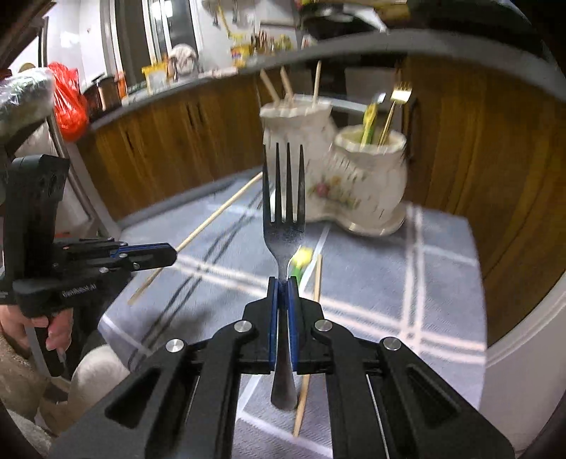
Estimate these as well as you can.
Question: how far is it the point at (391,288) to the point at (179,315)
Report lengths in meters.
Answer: roughly 0.229 m

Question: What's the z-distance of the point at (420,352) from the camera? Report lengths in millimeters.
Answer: roughly 142 mm

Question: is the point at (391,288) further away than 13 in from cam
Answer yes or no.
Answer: no

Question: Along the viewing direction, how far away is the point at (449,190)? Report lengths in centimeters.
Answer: roughly 32.7 cm

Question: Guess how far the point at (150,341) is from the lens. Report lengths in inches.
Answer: roughly 7.2 in

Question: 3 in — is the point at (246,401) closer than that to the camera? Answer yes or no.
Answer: no

